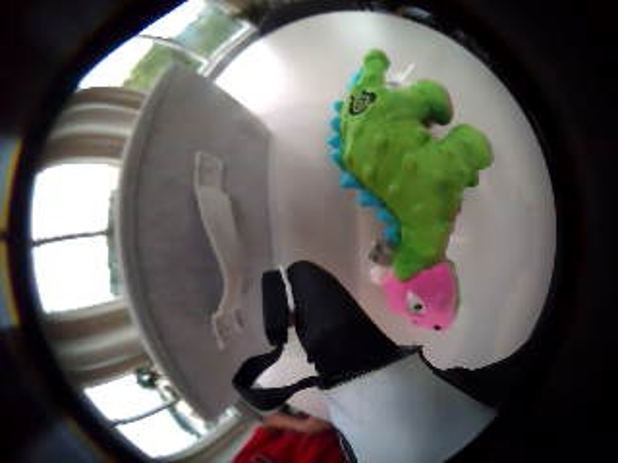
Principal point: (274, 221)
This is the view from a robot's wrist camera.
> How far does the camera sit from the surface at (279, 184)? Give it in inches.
7.7 in.
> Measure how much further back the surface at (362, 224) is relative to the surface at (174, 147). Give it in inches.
2.3 in.
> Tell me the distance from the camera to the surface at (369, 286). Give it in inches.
5.6 in.
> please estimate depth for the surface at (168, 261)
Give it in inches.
3.3 in.
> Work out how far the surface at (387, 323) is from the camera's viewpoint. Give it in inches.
5.0 in.
